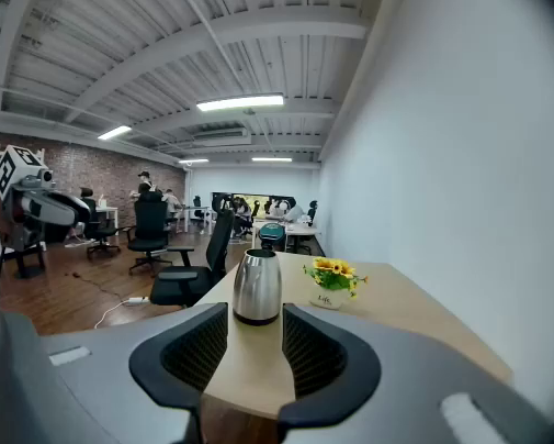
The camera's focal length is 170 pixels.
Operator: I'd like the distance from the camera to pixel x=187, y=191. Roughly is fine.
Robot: around 635 cm
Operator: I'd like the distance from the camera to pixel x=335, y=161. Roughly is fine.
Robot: around 317 cm
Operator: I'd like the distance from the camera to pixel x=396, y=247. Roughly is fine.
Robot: around 107 cm
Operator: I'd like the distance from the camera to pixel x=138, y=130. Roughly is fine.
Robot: around 284 cm
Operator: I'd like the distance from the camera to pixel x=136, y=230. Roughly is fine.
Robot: around 195 cm
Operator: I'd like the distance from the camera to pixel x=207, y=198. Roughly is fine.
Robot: around 586 cm
